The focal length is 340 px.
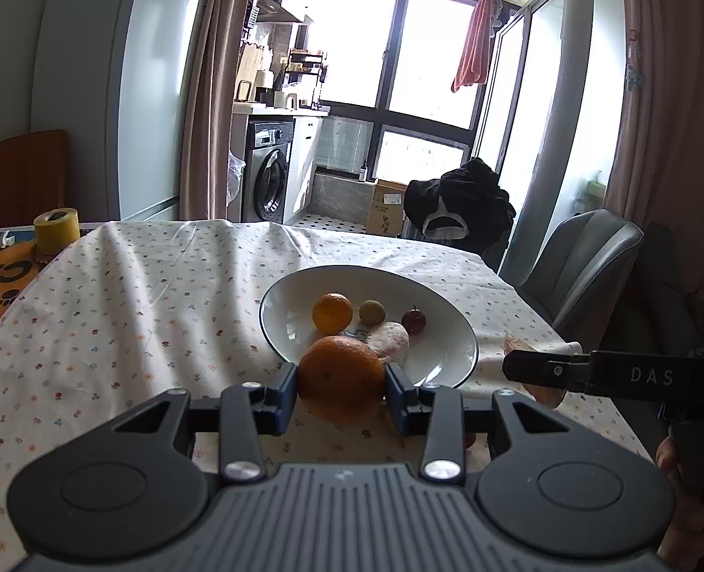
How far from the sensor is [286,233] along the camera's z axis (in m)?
0.527

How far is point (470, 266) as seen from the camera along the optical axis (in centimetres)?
57.5

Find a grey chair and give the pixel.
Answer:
(585, 263)

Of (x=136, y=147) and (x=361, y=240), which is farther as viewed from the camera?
(x=136, y=147)

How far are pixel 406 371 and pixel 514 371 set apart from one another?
0.157 metres

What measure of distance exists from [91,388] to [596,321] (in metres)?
1.417

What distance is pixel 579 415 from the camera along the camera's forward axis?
0.929 ft

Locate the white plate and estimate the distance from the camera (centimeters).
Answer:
[457,332], 33.1 centimeters

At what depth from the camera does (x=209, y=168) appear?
1157mm

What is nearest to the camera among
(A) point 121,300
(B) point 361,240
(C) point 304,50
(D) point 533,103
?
(A) point 121,300

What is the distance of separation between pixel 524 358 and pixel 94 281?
1.431 ft

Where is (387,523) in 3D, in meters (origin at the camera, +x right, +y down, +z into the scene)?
(0.006, 0.039, 0.046)

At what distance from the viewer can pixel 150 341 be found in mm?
261

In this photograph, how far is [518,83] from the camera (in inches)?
60.54

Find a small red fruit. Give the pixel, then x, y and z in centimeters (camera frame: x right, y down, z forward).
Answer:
[413, 321], at (6.4, 3.6, 35.0)

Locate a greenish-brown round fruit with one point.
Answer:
(373, 312)

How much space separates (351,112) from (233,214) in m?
1.588

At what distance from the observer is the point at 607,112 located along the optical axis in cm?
88.7

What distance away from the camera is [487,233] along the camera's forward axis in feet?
3.963

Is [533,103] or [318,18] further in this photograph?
[318,18]

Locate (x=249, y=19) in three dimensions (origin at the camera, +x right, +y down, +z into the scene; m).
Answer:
(-0.477, -1.277, 1.207)
